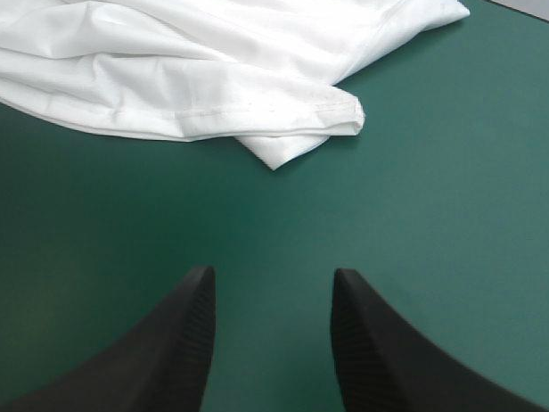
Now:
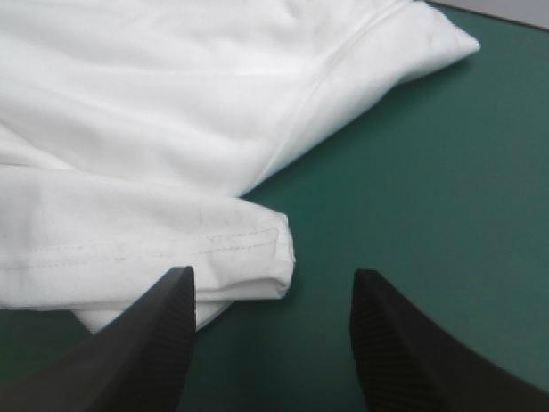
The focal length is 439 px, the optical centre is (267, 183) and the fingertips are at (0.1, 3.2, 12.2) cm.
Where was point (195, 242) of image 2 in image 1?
[309, 107]
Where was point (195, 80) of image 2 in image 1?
[307, 18]
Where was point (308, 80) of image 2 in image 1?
[375, 23]
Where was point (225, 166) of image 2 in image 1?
[325, 67]
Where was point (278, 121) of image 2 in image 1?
[358, 45]
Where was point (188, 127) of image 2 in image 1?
[304, 45]
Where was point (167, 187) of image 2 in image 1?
[294, 76]
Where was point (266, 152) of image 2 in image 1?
[349, 61]
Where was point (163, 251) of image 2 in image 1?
[293, 109]
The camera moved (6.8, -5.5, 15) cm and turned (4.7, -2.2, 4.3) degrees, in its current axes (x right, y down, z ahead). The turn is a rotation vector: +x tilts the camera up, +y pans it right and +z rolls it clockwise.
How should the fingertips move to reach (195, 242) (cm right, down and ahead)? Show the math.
Same point in image 1: (309, 107)
Lens distortion: small
Corrected for the turn = (309, 107) rotated by (-4.7, 2.2, -4.3) degrees = (321, 140)
Parallax in x = 321 - 195 = 126 px
Pixels from centre = 321 - 267 = 54 px
Depth = (focal length × move right - pixels from centre × move ahead) / parallax = (439 × 6.8 - 54 × 15) / 126 = (2985.2 - 810) / 126 = 2175.2 / 126 = 17.3 cm
Right of the camera = (x - centre x) × depth / focal length = (195 - 267) × 17.3 / 439 = -2.8 cm
Down from the camera = (y - centre y) × depth / focal length = (242 - 183) × 17.3 / 439 = 2.3 cm
Offset = (right, down, depth) - fingertips = (-2.8, 2.3, 17.3) - (0.1, 3.2, 12.2) = (-2.9, -0.9, 5.1) cm
Would the fingertips close on that exact spot? no
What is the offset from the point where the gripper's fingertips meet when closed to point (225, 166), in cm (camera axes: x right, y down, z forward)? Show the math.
Same point in image 1: (325, 67)
Lens distortion: small
Corrected for the turn = (325, 67) rotated by (-4.7, 2.2, -4.3) degrees = (334, 100)
Parallax in x = 334 - 225 = 109 px
Pixels from centre = 334 - 267 = 67 px
Depth = (focal length × move right - pixels from centre × move ahead) / parallax = (439 × 6.8 - 67 × 15) / 109 = (2985.2 - 1005) / 109 = 1980.2 / 109 = 18.2 cm
Right of the camera = (x - centre x) × depth / focal length = (225 - 267) × 18.2 / 439 = -1.7 cm
Down from the camera = (y - centre y) × depth / focal length = (166 - 183) × 18.2 / 439 = -0.7 cm
Offset = (right, down, depth) - fingertips = (-1.7, -0.7, 18.2) - (0.1, 3.2, 12.2) = (-1.8, -3.9, 6.0) cm
Would the fingertips close on that exact spot? no
